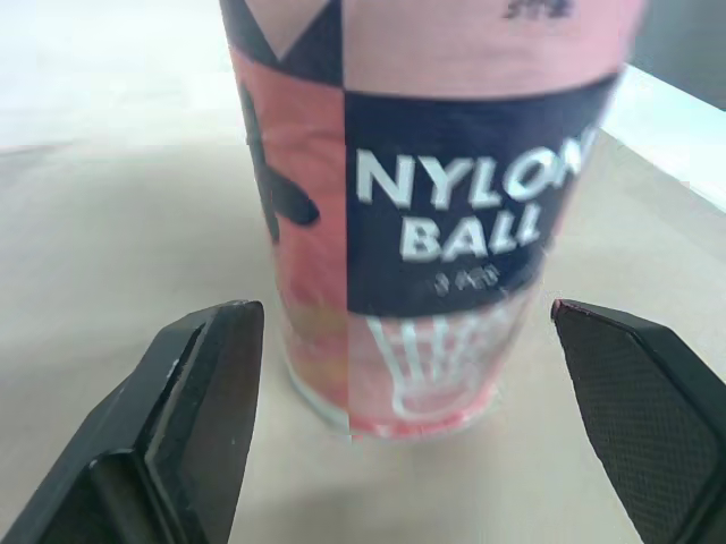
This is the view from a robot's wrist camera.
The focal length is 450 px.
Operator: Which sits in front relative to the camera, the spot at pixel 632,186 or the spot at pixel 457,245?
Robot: The spot at pixel 457,245
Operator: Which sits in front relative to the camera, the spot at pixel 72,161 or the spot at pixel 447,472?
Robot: The spot at pixel 447,472
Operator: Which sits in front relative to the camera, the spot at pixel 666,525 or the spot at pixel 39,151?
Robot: The spot at pixel 666,525
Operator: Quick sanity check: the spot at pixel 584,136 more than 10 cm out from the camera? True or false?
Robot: False
